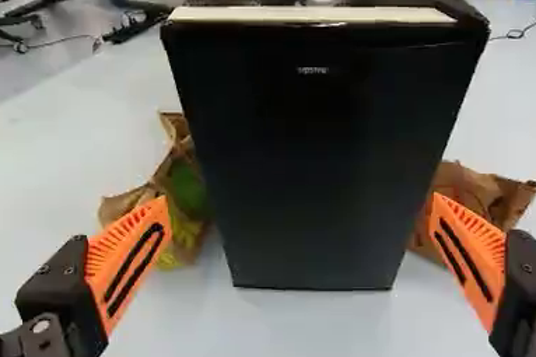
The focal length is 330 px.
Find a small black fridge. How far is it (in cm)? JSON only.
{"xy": [323, 69], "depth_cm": 49.7}
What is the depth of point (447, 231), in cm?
16.0
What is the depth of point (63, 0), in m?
2.838
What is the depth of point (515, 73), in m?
1.831
